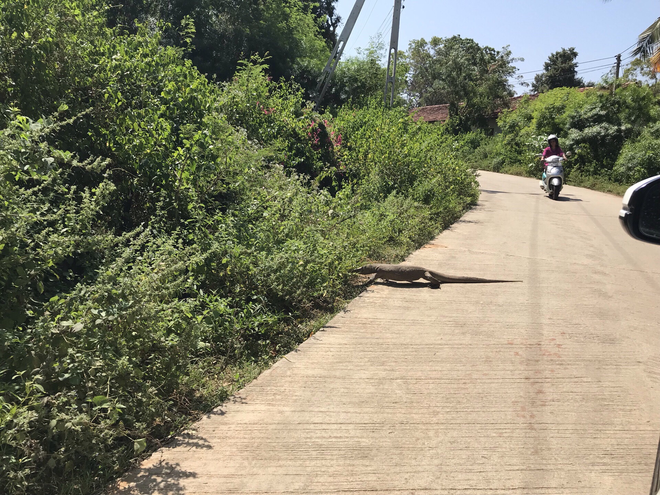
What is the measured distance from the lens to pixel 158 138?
18.2ft

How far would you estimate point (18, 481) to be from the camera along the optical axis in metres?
2.49

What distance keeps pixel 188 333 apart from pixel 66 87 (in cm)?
313

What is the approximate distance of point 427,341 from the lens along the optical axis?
4957 mm

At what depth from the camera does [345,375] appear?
420cm

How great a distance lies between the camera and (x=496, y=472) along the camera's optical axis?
3043 mm

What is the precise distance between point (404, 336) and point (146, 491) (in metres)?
2.86

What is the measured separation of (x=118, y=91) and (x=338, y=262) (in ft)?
9.75

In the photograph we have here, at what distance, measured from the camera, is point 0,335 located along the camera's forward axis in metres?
2.79

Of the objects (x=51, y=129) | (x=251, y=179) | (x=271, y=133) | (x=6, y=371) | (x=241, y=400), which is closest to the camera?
(x=6, y=371)

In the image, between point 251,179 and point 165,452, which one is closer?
point 165,452

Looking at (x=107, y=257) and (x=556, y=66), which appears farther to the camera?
(x=556, y=66)

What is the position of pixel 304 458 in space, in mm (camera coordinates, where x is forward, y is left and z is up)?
(3135, 146, -1216)

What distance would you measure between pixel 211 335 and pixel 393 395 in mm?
1550

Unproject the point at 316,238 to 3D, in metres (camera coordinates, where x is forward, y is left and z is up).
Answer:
(6.32, 0.15, 0.11)

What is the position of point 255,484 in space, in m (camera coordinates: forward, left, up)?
(2.87, 0.39, -1.25)

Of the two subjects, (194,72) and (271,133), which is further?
(271,133)

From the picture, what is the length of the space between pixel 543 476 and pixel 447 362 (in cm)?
154

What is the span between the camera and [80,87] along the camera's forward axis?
17.9ft

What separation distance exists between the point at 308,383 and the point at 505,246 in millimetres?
6015

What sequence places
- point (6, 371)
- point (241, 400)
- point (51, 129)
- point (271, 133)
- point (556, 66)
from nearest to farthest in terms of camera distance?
point (6, 371) → point (241, 400) → point (51, 129) → point (271, 133) → point (556, 66)

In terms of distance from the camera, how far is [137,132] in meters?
5.47

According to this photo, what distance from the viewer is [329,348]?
4715 millimetres
